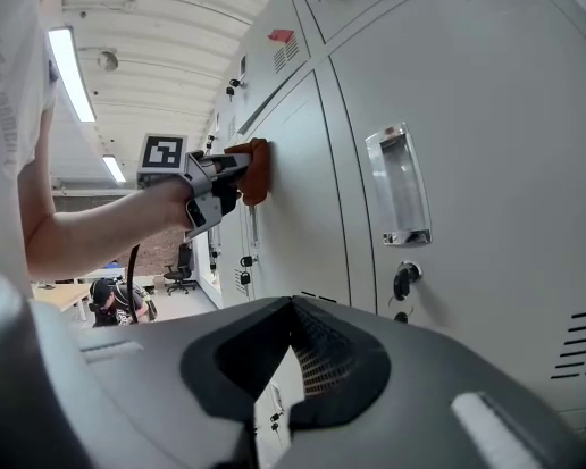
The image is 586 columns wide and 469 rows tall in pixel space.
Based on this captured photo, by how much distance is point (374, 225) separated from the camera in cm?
15.7

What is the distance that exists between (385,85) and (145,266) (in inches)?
246.77

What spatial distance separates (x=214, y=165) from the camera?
0.235 metres

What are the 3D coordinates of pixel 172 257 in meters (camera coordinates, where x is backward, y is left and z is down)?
(-4.541, 3.605, 0.759)

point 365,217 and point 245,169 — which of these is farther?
point 245,169

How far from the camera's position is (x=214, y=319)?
7.5 cm

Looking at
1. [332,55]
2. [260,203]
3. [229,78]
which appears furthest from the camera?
[229,78]

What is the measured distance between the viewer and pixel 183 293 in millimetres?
4507

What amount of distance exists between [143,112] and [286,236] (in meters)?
2.842

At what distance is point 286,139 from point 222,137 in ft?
1.355

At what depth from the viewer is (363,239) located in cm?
16.7

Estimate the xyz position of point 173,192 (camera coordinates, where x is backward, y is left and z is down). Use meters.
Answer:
(-0.198, 0.162, -0.053)

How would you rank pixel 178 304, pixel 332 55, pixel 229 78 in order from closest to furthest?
pixel 332 55
pixel 229 78
pixel 178 304

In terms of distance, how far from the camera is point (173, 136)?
18.8cm

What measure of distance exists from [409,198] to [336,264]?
10.6cm

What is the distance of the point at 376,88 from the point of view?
0.127 m

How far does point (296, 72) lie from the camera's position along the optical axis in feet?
0.685

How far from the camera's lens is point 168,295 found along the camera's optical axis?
4277mm

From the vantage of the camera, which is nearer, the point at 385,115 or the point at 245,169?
the point at 385,115

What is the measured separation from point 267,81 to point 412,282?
0.409 meters

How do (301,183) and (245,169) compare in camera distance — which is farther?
(245,169)

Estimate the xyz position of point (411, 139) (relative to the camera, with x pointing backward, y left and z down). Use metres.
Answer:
(-0.116, -0.103, -0.079)

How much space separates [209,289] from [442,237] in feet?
15.481
